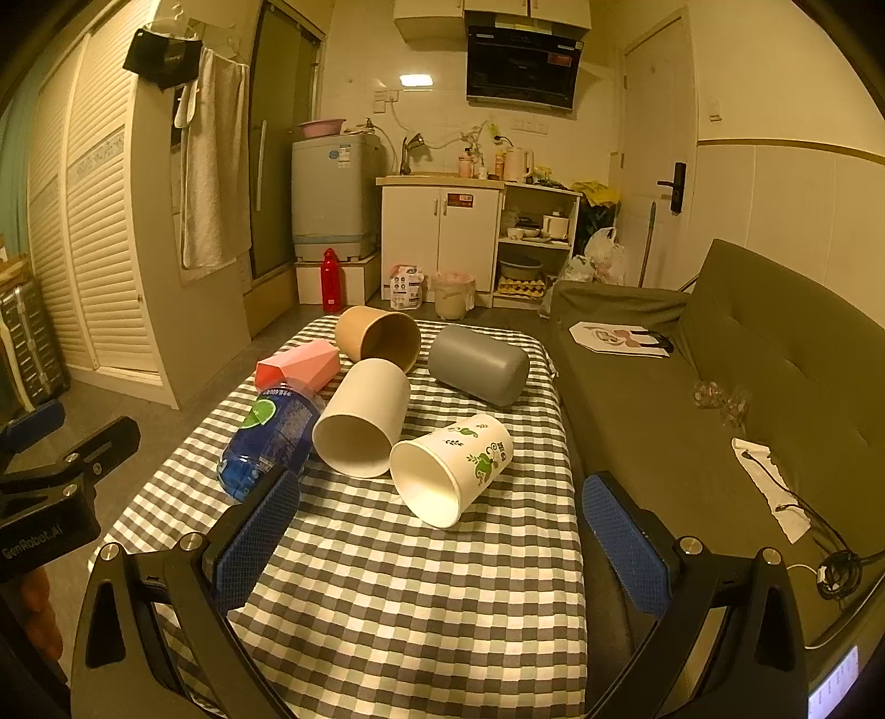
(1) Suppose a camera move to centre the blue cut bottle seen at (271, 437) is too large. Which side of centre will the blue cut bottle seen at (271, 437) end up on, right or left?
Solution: right
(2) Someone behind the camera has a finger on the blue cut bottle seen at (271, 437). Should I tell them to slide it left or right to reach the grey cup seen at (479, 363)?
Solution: right
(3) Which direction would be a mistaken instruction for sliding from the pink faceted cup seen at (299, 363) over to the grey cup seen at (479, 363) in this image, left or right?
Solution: left
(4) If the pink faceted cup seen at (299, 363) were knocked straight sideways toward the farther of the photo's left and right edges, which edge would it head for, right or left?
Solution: right
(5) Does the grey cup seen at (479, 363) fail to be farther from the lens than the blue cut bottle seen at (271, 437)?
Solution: no
